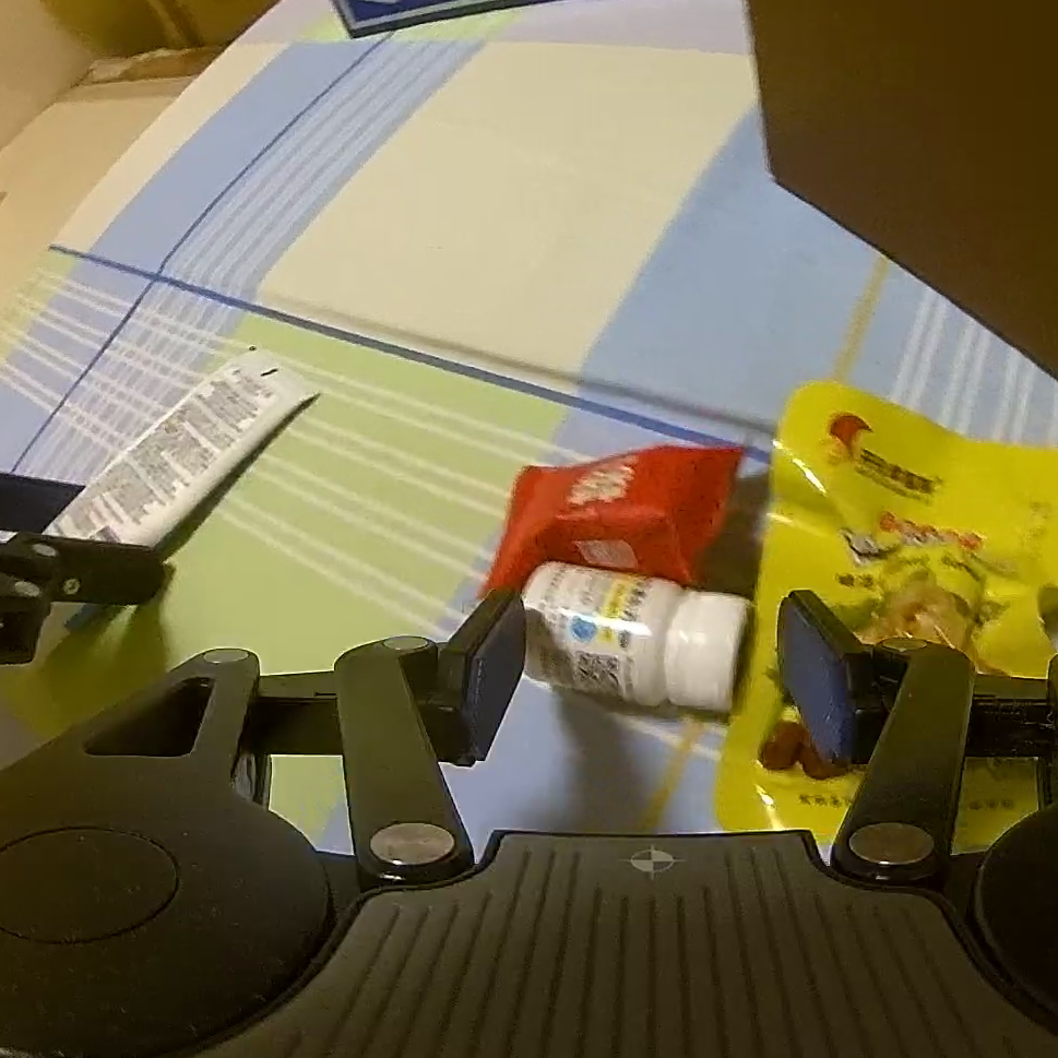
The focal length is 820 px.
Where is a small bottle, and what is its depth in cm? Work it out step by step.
Pixel: (638, 640)
Edges: (617, 698), (640, 576)
Apparent size = √((640 − 617)² + (698 − 576)²) = 124 px
Physical size ≈ 2.6 cm
Distance from the camera = focal length × physical size ÷ apparent size = 820 × 2.6 ÷ 124 = 17.2 cm
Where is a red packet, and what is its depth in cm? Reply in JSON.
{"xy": [643, 512], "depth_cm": 17.0}
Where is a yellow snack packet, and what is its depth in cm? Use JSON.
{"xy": [928, 532], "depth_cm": 17.7}
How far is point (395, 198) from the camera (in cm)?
30.2
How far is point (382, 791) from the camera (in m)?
0.064
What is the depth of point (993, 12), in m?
0.141
